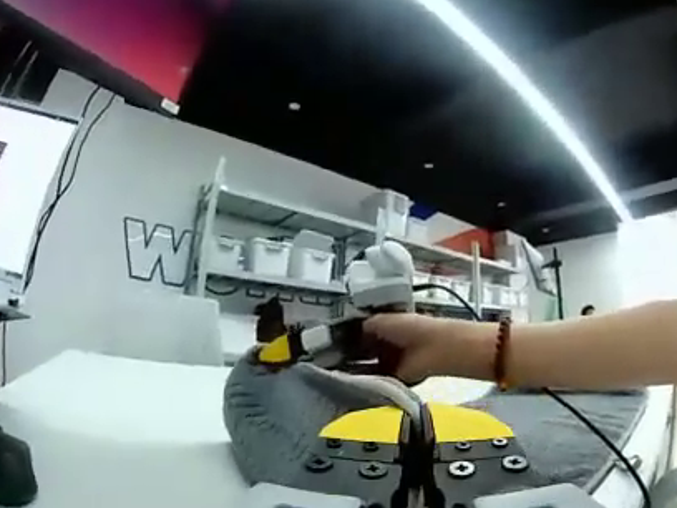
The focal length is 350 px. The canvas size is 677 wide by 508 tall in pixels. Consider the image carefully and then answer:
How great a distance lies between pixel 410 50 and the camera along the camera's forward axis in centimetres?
211.2

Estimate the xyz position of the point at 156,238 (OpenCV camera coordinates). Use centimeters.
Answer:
(-146.3, -11.5, 253.1)

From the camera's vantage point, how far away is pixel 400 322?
13.04 inches

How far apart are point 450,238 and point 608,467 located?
447.1cm

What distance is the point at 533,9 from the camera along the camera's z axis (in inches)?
60.11

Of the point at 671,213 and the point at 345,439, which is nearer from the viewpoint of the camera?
the point at 345,439

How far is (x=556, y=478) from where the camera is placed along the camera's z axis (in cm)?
21.1

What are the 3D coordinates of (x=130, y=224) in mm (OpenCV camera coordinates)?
(-1651, -210, 2393)

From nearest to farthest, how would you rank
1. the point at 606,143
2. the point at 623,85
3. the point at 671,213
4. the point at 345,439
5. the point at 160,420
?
the point at 345,439 → the point at 160,420 → the point at 623,85 → the point at 606,143 → the point at 671,213

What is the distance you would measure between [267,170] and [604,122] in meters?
3.22

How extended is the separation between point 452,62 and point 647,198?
371.2cm

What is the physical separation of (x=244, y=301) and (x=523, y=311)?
3.68 metres

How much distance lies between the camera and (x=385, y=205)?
3.24m

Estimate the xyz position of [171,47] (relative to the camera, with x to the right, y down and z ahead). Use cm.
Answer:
(-27.1, -30.2, 42.3)

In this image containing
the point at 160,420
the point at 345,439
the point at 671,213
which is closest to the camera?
the point at 345,439

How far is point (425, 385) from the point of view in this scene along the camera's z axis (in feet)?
2.79

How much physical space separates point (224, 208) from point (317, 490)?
2.77 meters

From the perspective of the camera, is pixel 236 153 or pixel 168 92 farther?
pixel 236 153

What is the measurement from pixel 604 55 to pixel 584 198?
2.65 m

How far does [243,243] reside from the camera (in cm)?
252.9

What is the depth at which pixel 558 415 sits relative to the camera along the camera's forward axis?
40.9 cm

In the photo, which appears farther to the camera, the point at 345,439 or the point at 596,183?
the point at 596,183

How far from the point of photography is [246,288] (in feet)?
9.54
